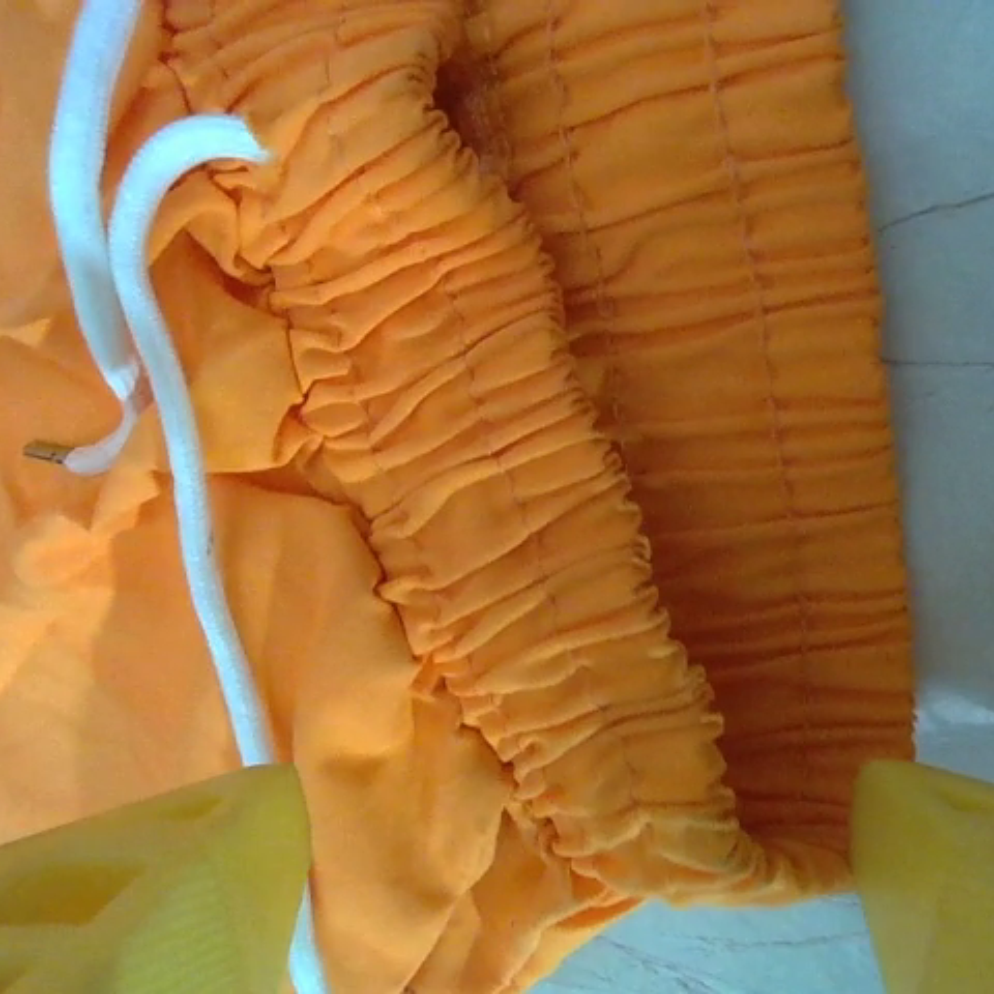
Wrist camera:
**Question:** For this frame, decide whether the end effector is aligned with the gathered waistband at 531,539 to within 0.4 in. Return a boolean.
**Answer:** false

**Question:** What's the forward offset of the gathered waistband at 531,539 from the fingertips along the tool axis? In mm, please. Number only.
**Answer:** 19

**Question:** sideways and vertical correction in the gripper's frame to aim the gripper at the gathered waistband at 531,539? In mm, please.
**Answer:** 5 to the left, 24 up

